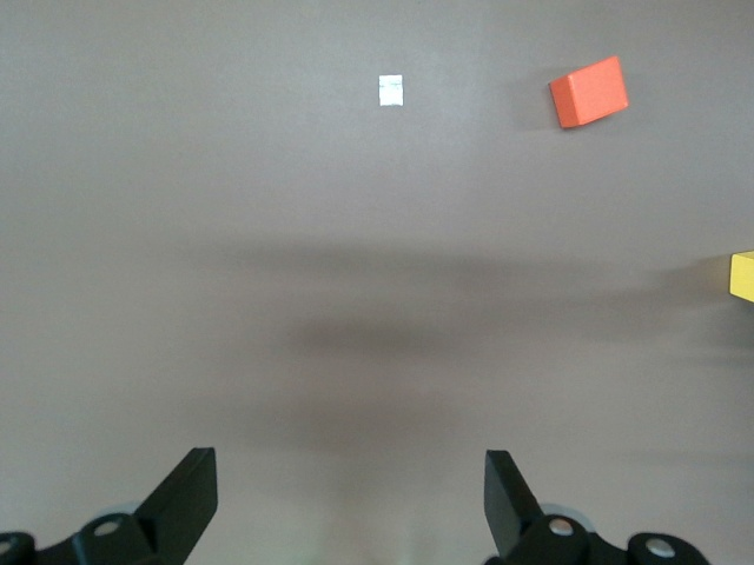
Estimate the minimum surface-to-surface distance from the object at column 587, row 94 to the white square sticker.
5.9 inches
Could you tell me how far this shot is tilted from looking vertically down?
15°
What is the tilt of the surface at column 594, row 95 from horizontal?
2°
